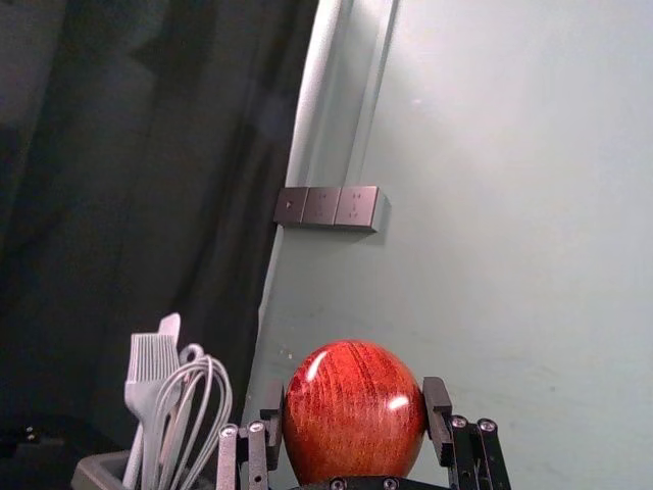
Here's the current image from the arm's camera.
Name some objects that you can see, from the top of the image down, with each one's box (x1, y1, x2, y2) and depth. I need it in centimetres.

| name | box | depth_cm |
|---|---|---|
| black curtain | [0, 0, 317, 445] | 77.4 |
| gray wall socket | [274, 186, 389, 233] | 81.4 |
| gray silicone brush | [122, 313, 181, 490] | 30.5 |
| gray silicone brush | [123, 334, 180, 489] | 26.4 |

